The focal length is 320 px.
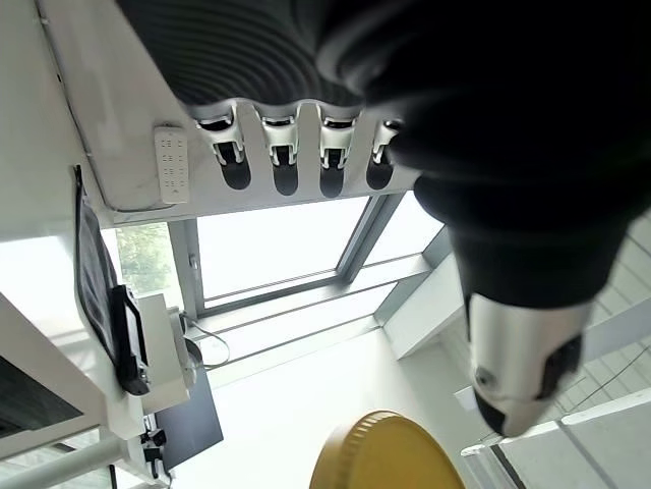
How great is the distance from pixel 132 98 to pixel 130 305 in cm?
43.0

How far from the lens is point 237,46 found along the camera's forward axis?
64 millimetres

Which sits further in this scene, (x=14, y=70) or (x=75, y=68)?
(x=75, y=68)

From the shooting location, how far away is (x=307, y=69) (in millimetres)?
69

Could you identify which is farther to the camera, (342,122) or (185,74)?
(342,122)

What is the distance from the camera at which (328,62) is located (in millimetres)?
64

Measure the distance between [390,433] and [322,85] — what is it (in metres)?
0.284

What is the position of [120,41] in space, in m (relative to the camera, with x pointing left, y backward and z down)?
(0.384, -0.576, -0.408)

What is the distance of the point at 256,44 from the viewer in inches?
2.49

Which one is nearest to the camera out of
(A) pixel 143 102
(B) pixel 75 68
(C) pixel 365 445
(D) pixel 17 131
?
(C) pixel 365 445

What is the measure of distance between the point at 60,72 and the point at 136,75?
0.125 m

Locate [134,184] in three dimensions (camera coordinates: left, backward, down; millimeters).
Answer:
(503, -815, -202)

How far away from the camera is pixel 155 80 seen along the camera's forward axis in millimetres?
652

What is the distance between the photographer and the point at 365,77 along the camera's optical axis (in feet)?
0.202

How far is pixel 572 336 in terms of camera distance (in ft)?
0.203

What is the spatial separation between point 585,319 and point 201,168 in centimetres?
93.2

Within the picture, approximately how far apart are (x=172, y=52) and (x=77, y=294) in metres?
0.454

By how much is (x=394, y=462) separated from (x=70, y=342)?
356 mm

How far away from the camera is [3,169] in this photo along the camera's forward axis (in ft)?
0.857

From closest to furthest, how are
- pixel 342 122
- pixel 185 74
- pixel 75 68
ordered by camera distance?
pixel 185 74, pixel 342 122, pixel 75 68

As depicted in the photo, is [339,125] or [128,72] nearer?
[339,125]

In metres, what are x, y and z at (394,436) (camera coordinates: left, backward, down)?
(-0.057, -0.280, 0.155)

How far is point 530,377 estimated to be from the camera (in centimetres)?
6.7
